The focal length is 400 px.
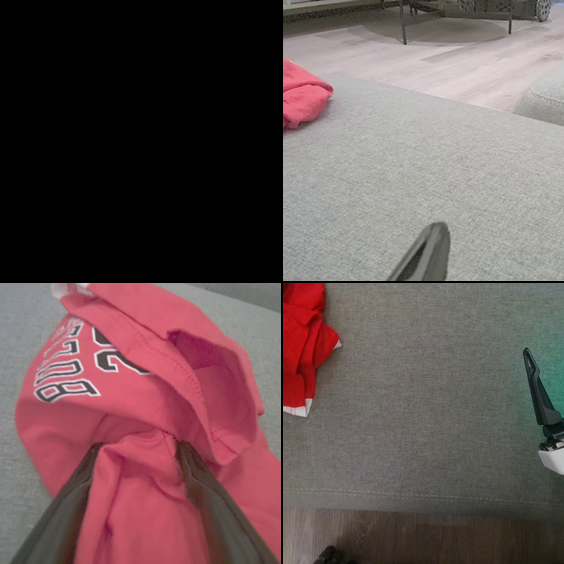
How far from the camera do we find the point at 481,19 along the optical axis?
292.1 cm

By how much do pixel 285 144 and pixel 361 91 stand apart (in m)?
0.157

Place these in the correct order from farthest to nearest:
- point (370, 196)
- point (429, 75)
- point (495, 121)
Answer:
point (429, 75), point (495, 121), point (370, 196)

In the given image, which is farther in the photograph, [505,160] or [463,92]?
[463,92]

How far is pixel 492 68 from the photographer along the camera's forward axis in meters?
1.868

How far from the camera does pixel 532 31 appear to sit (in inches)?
102.79

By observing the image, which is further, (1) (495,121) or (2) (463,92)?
(2) (463,92)

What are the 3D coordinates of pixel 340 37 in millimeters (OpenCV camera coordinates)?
(-422, -540, 2399)

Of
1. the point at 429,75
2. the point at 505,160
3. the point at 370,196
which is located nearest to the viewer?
the point at 370,196

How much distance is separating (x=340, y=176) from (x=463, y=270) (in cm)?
12.8

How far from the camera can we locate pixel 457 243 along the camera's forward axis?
211mm

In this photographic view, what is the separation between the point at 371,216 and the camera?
0.791ft

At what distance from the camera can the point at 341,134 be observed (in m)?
0.358

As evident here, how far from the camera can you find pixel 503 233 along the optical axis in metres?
0.213

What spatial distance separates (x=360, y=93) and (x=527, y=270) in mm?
327

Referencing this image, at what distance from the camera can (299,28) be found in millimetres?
2613

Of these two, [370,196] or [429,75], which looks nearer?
[370,196]

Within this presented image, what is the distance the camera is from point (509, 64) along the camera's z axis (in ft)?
6.375

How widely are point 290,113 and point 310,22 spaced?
2.575 metres

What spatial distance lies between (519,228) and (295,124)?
0.744 ft

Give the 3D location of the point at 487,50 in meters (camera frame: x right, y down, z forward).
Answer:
(0.341, -0.474, 2.170)

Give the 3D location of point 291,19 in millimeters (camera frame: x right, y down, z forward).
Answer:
(-773, -718, 2800)

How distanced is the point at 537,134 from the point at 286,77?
0.764 feet
